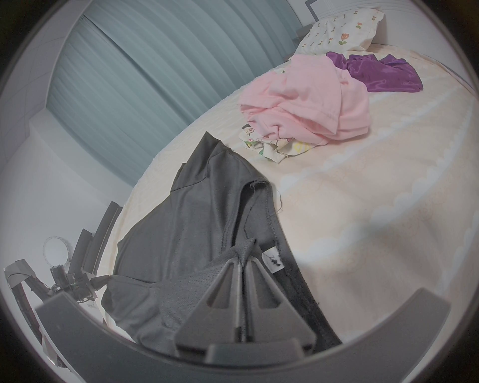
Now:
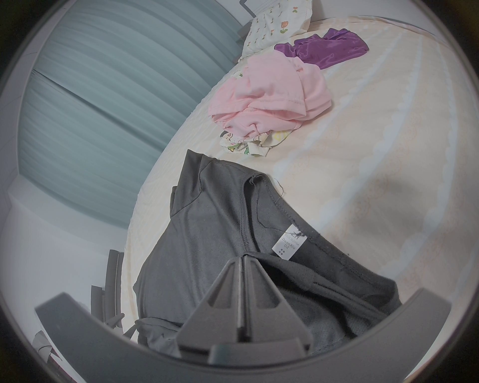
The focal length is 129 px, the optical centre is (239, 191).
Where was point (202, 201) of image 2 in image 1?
[202, 187]
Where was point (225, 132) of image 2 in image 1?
[248, 126]
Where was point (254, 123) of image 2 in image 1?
[278, 125]
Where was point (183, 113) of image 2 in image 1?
[219, 94]
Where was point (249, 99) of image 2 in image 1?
[281, 98]
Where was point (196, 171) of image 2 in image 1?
[207, 156]
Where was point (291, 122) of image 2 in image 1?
[317, 136]
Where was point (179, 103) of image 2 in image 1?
[219, 83]
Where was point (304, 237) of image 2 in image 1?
[281, 266]
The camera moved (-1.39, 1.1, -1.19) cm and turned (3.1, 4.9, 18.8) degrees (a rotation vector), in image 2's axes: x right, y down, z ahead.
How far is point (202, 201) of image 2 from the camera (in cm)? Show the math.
In image 1: (202, 187)
Lens distortion: small
With the camera's turn undone = (202, 187) rotated by (-3.1, -4.9, -18.8) degrees = (192, 208)
Shift in x = 192 - 202 = -10 px
Pixels from centre = 192 - 239 = -47 px
Depth = (focal length * move right - pixels from centre * move ahead) / shift = (129 * (-1.39) - (-47) * (-1.19)) / (-10) = (-179.31 - 55.93) / (-10) = -235.24 / (-10) = 23.5 cm
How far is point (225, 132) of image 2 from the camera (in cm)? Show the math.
In image 1: (248, 126)
Lens distortion: too large to triangulate
Depth by eye ≈ 23.8 cm
